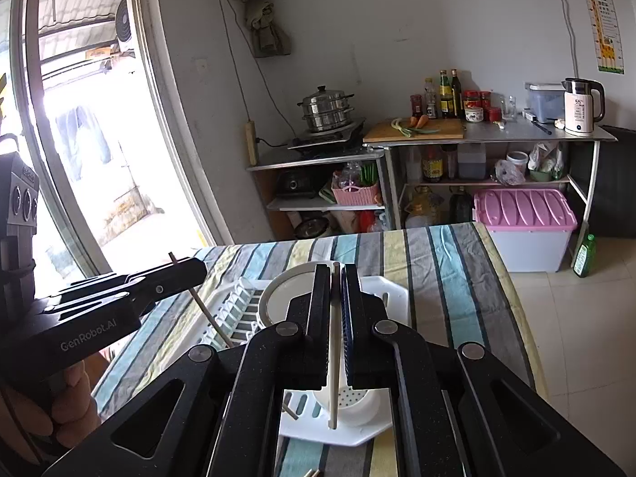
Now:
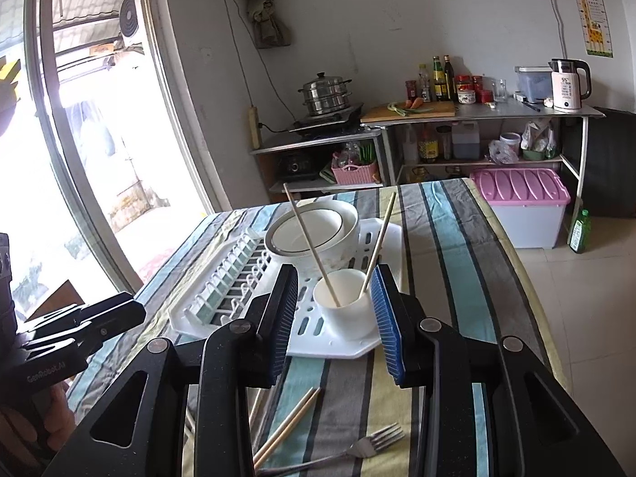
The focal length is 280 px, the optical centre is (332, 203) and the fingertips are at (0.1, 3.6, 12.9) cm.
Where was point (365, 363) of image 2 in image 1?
[364, 448]
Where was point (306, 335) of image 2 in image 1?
[304, 416]
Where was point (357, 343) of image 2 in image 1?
[357, 430]
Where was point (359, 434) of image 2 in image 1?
out of view
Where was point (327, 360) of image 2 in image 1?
[326, 444]
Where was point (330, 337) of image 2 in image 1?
[329, 421]
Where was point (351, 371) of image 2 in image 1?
[350, 455]
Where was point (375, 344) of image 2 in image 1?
[376, 433]
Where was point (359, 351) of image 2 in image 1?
[359, 441]
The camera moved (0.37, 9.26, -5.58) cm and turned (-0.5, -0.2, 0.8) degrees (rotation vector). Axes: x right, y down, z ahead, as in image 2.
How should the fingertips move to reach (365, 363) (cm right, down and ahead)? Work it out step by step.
Same point in image 1: (364, 448)
Lens distortion: too large to triangulate
Estimated depth ~ 28.3 cm
Right of the camera ~ 3.9 cm
Down from the camera ~ 18.4 cm
From the fingertips = (right, down, depth) - fingertips = (3.9, 18.4, 28.3) - (0.1, 3.6, 12.9) = (3.8, 14.8, 15.4) cm
Between the fingers? no
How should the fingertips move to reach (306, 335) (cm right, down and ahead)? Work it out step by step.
Same point in image 1: (304, 416)
Lens distortion: too large to triangulate
Estimated depth ~ 32.8 cm
Right of the camera ~ -3.3 cm
Down from the camera ~ 16.9 cm
From the fingertips = (right, down, depth) - fingertips = (-3.3, 16.9, 32.8) - (0.1, 3.6, 12.9) = (-3.4, 13.3, 19.9) cm
Between the fingers? no
